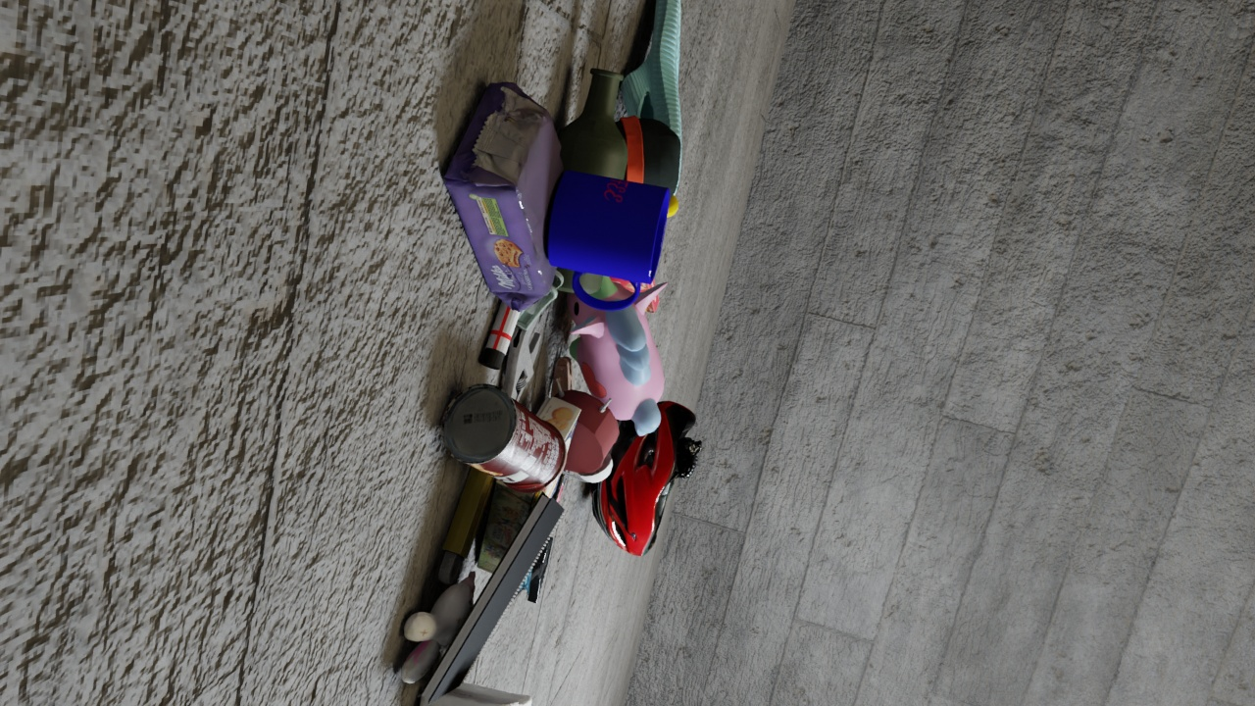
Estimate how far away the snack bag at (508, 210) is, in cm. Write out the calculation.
Endpoints: (509, 82), (498, 298)
Real size: about 17.4 cm
Apparent size = sqrt((509 - 498)^2 + (298 - 82)^2) = 216 px
Focal length: about 900 px
Distance from the camera = focal length * real size / apparent size = 900 * 17.4 / 216 = 72.5 cm
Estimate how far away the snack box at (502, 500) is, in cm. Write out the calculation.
Endpoints: (573, 407), (483, 569)
Real size: about 20.1 cm
Apparent size = sqrt((573 - 483)^2 + (569 - 407)^2) = 185 px
Distance from the camera = focal length * real size / apparent size = 900 * 20.1 / 185 = 97.8 cm
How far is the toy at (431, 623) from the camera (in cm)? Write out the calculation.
Endpoints: (475, 574), (398, 675)
Real size: about 11.9 cm
Apparent size = sqrt((475 - 398)^2 + (675 - 574)^2) = 127 px
Distance from the camera = focal length * real size / apparent size = 900 * 11.9 / 127 = 84.3 cm
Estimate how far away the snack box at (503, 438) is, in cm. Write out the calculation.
Endpoints: (450, 403), (557, 478)
Real size: about 11.5 cm
Apparent size = sqrt((557 - 450)^2 + (478 - 403)^2) = 131 px
Distance from the camera = focal length * real size / apparent size = 900 * 11.5 / 131 = 79.0 cm
